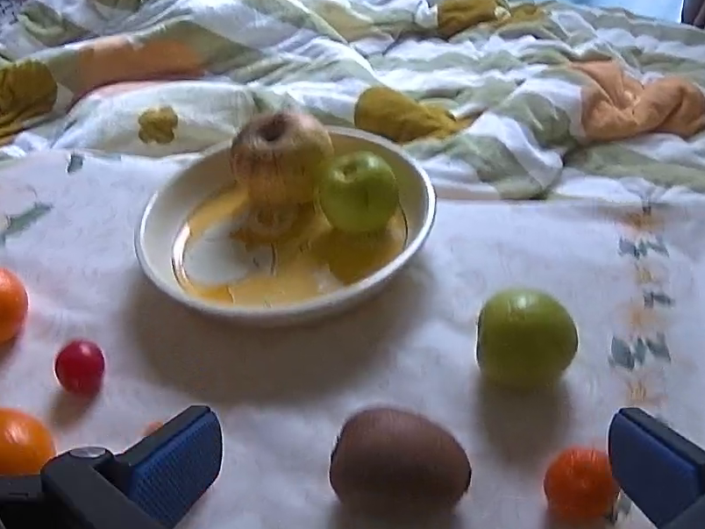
Operator: Suppose I rotate this shot 90° clockwise to make it portrait. Will the yellowish apple near <280, 155> sit higher or lower in the frame than the brown kiwi?
Robot: Higher.
Operator: If the robot collected items in top-down order as shown in the photo, which of the yellowish apple near <280, 155> or the brown kiwi would be collected earlier?
Robot: The yellowish apple.
Operator: Suppose the loose green apple near <527, 337> is rotated so it points at the yellowish apple near <280, 155>. Does it then point left or right in the camera's view?
Robot: Left.
Operator: With one ping from a sonar on the camera, would it pick up the echo off the yellowish apple near <280, 155> after the one off the brown kiwi?
Robot: Yes.
Operator: After an up-down flip of the picture, where would the brown kiwi sit relative to the loose green apple near <527, 337>: right or left?
Robot: Left.
Operator: If a waterline drawn on the image rose steadily from its bottom edge, which of the yellowish apple near <280, 155> or the brown kiwi would it reach last?
Robot: The yellowish apple.
